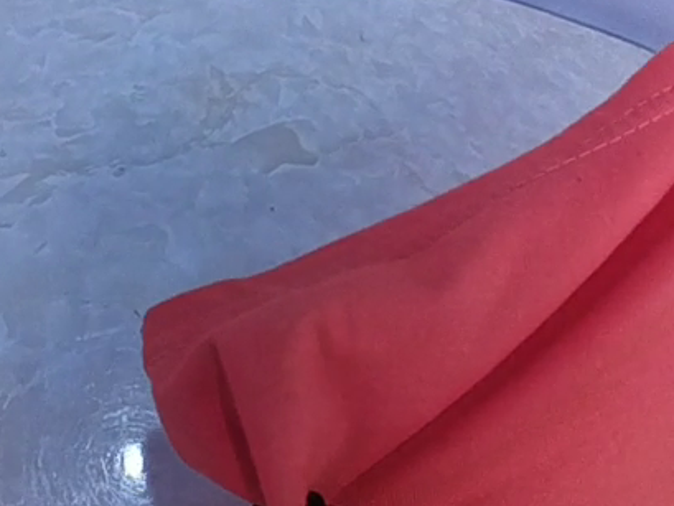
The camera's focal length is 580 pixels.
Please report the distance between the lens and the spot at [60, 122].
25.6cm
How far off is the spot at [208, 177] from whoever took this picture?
26.8cm
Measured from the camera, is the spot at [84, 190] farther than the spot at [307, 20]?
no
